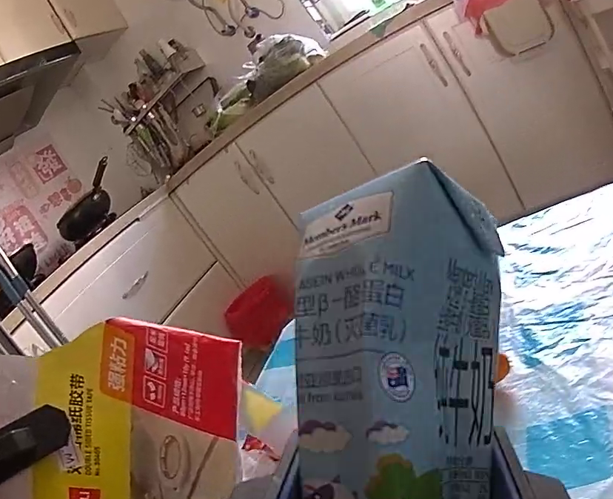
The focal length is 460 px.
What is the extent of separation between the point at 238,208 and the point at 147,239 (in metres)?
0.34

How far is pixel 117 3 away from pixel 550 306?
243.1 centimetres

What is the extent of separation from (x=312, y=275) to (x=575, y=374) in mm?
241

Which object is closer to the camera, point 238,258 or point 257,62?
point 257,62

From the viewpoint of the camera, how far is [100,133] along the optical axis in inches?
84.43

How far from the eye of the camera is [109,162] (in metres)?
2.13

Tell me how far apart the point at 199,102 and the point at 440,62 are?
3.842ft

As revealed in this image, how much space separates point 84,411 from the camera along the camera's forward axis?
0.18 meters

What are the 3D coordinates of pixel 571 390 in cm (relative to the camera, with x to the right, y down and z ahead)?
(16.9, 8.7, 24.7)

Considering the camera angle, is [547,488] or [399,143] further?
[399,143]

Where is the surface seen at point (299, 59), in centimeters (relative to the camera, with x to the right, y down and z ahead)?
(-4.4, -60.0, 135.9)

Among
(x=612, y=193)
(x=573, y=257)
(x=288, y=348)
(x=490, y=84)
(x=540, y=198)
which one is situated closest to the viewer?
(x=573, y=257)

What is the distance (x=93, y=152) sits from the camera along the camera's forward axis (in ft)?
6.88

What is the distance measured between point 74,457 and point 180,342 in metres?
0.08

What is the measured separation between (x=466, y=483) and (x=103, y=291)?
56.86 inches

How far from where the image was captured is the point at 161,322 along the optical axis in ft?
4.90

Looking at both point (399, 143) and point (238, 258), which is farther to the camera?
point (238, 258)

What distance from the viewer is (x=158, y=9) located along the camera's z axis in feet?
6.22

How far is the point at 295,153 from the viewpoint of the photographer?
4.836 feet

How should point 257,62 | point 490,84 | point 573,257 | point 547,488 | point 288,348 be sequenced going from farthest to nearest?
point 257,62 → point 490,84 → point 288,348 → point 573,257 → point 547,488

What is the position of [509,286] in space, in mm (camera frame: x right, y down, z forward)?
(187, 31, 393)

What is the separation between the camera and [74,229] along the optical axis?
1635 millimetres

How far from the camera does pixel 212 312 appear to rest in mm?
1653
